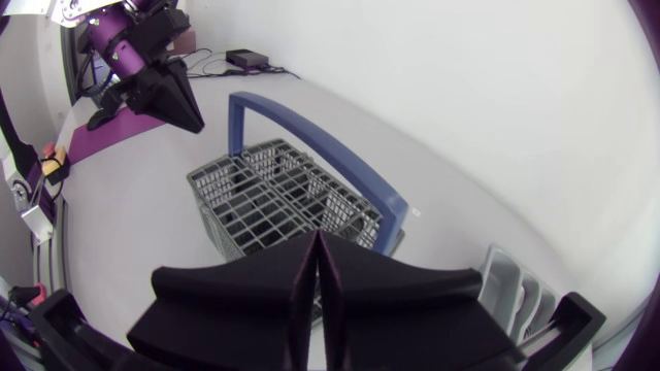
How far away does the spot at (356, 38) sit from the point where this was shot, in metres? 0.677 m.
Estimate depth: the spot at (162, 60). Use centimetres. 20.4 cm.
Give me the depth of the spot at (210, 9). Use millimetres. 1307 mm.
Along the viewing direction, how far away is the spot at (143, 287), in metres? 0.229 m.
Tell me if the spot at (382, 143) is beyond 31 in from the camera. No.
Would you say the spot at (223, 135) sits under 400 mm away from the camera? No.
